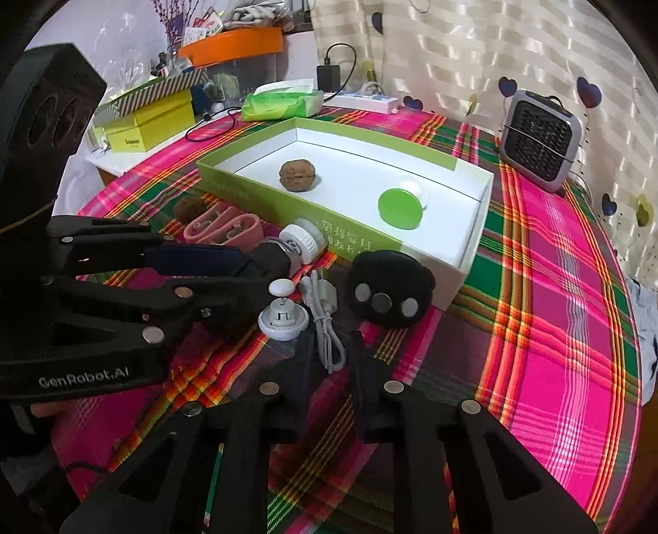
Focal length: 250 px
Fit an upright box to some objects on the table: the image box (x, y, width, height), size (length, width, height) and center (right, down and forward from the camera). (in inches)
- black oval device: [347, 250, 89, 78]; [1.7, 1.0, 1.3]; [1.2, 0.6, 5.1] in

